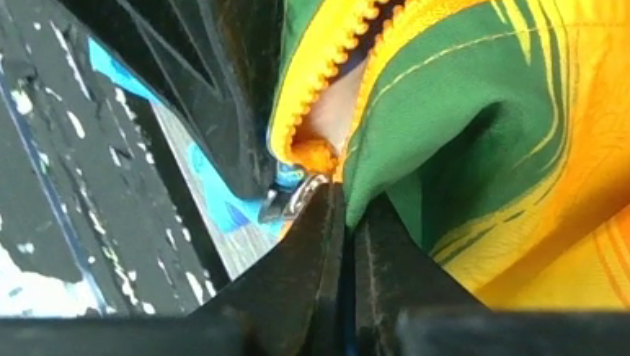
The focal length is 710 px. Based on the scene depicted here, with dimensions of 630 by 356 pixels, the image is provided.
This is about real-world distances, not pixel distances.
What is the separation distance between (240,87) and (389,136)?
0.038 metres

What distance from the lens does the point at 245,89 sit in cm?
14.5

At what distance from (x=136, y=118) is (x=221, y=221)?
0.061 metres

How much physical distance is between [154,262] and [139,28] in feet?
0.556

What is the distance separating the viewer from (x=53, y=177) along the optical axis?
0.336 metres

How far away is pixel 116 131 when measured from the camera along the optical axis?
315 mm

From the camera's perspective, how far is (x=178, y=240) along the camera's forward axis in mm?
310

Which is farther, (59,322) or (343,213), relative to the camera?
(343,213)

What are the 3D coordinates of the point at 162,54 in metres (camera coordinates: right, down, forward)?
(-0.036, -0.030, 0.169)

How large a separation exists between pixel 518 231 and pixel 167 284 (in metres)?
0.209

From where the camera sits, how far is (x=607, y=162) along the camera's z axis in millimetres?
141

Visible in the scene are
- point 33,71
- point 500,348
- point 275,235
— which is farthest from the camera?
point 33,71

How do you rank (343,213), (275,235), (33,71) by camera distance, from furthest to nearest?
(33,71) > (275,235) > (343,213)

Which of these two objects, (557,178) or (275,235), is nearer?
(557,178)

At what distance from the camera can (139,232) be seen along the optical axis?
319 millimetres

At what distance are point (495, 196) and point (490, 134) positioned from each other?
1.3 cm

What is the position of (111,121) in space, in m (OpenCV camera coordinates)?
(-0.089, -0.025, 0.316)

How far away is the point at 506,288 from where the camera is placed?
0.471 feet

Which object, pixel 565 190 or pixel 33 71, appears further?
pixel 33 71

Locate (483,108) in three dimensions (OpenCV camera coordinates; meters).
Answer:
(0.032, -0.013, 0.130)

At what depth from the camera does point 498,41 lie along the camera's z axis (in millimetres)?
121

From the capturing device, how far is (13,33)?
0.332 m

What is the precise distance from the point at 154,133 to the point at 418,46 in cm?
20.5
